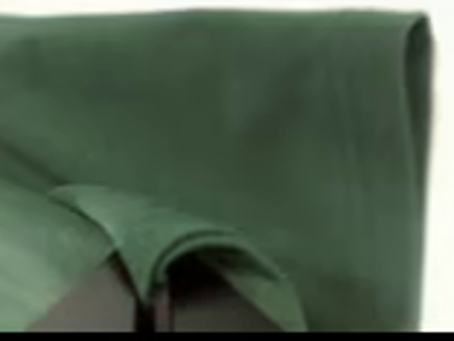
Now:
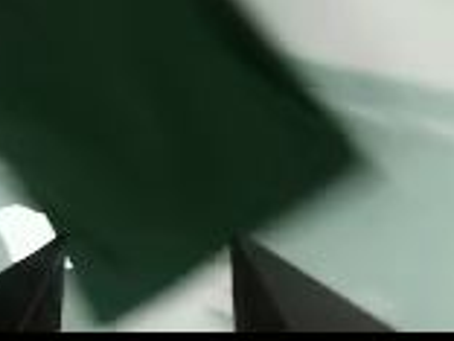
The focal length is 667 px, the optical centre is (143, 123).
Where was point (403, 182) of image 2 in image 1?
out of view
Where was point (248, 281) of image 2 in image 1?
on the gripper
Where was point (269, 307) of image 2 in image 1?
on the gripper
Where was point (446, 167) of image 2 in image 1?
out of view
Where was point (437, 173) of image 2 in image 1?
out of view
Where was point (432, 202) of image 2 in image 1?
out of view
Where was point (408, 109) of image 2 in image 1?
out of view
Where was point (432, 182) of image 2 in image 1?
out of view
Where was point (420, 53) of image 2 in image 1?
out of view
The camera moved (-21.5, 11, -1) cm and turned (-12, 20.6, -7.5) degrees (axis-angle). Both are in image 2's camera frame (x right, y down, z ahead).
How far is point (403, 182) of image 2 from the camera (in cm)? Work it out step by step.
Same point in image 1: out of view, so can't triangulate
Depth ≈ 31.3 cm
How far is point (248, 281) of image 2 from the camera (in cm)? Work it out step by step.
Same point in image 1: it moves with the camera, so can't triangulate
Depth ≈ 17.4 cm
